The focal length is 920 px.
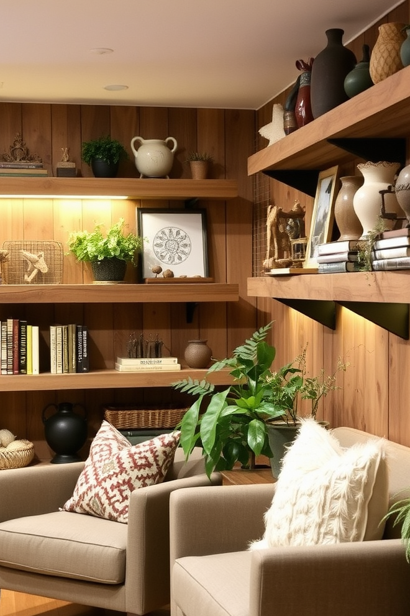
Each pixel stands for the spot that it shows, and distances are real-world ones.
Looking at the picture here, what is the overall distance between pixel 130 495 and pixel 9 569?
64cm

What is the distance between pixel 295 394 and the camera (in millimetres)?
3598

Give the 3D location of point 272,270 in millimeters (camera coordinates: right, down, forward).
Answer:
(265, -149, 3623)

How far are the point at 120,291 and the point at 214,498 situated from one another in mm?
1774

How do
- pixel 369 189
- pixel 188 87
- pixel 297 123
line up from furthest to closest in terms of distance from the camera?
pixel 188 87, pixel 297 123, pixel 369 189

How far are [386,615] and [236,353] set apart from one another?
1.64 metres

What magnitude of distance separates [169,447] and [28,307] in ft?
5.35

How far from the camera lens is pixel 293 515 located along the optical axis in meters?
2.61

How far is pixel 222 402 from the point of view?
354cm

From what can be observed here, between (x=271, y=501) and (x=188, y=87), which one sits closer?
(x=271, y=501)

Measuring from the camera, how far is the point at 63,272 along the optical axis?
15.9 ft

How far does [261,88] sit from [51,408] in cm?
197

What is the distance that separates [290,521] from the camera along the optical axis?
2622 millimetres

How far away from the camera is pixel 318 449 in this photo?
2752 millimetres

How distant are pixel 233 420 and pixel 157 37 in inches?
60.1

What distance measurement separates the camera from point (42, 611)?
12.6 feet

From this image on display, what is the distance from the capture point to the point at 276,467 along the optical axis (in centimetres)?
343

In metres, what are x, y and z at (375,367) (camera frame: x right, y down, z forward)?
(0.63, 0.22, 3.41)

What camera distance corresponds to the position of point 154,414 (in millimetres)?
4679

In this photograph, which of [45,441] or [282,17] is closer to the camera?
[282,17]

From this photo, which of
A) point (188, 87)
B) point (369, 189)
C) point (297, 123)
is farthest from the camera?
point (188, 87)

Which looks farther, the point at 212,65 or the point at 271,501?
the point at 212,65

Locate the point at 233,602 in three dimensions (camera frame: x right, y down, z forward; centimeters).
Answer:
(8, 81, 252)
